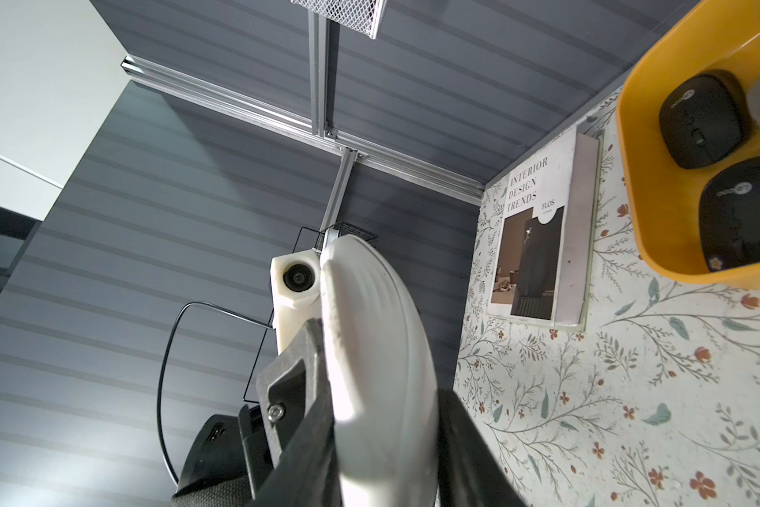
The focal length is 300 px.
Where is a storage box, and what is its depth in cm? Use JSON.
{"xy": [720, 25], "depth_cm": 26.8}
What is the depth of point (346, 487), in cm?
6.4
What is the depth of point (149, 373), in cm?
60.2
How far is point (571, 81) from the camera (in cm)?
47.3
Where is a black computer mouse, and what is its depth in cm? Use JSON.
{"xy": [705, 121], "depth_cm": 27.7}
